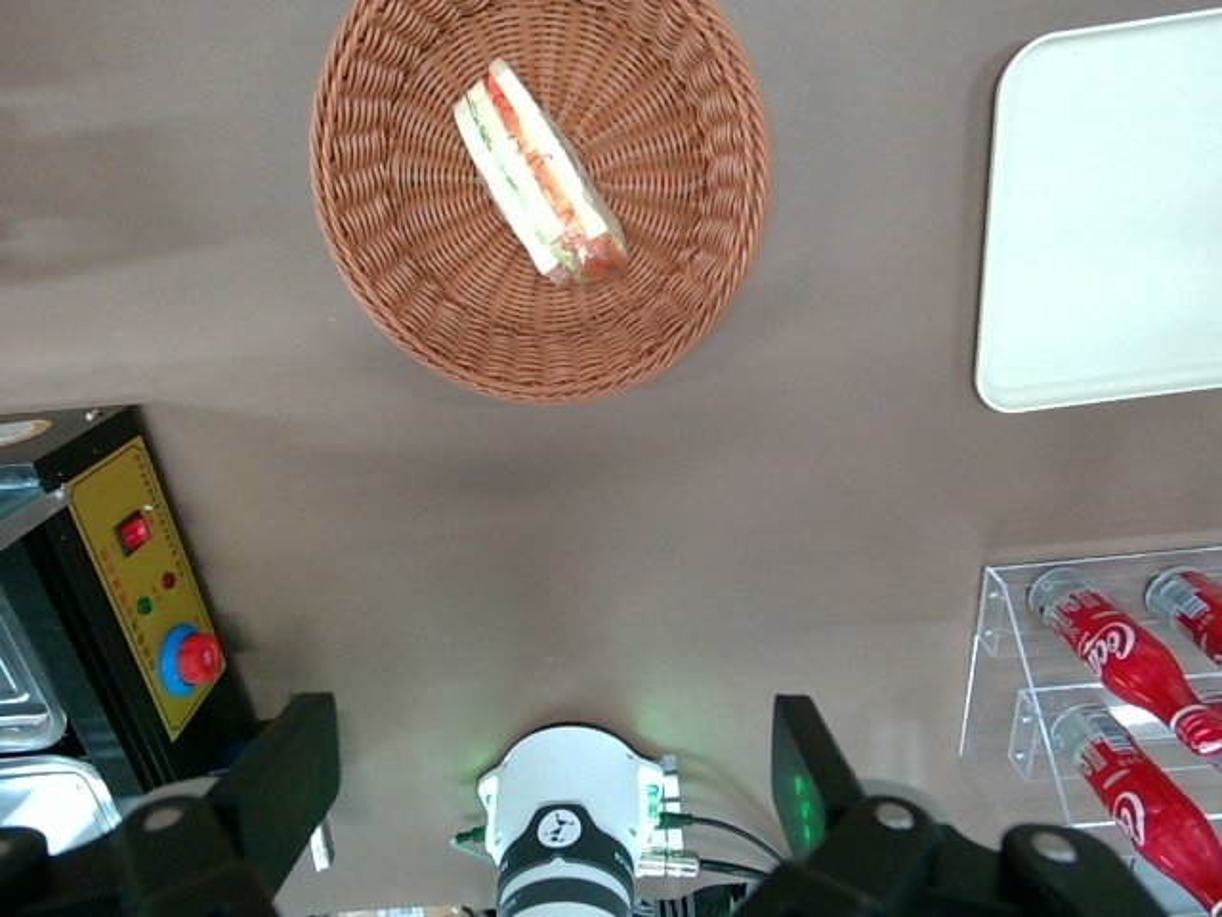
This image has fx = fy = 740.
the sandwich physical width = 5.3 centimeters
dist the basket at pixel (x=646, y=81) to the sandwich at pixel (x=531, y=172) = 11.8 centimeters
